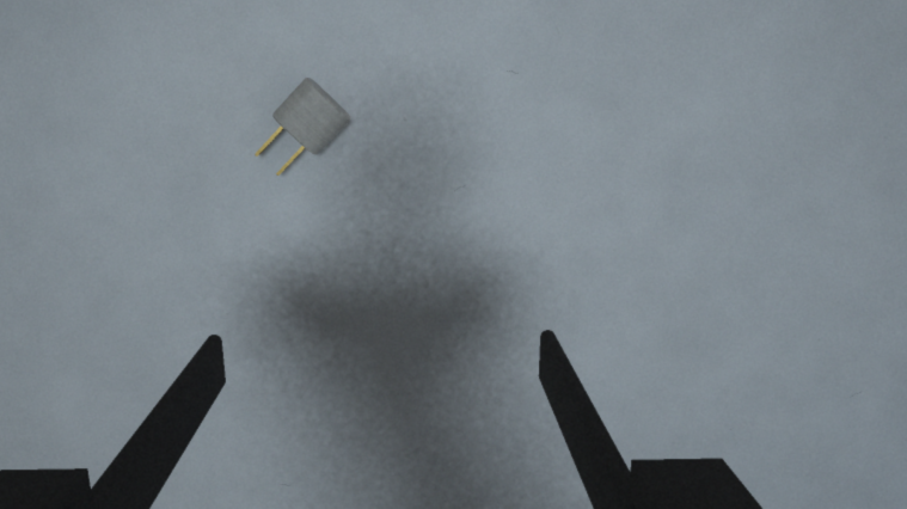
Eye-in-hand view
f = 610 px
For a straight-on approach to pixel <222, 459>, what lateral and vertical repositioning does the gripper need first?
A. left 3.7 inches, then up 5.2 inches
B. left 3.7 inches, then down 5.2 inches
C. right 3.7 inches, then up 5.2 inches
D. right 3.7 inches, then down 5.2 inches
B

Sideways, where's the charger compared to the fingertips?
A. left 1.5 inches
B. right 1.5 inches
A

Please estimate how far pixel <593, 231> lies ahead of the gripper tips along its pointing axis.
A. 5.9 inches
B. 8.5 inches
A

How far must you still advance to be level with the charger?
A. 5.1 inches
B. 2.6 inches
A

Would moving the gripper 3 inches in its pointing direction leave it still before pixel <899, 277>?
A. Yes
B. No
A

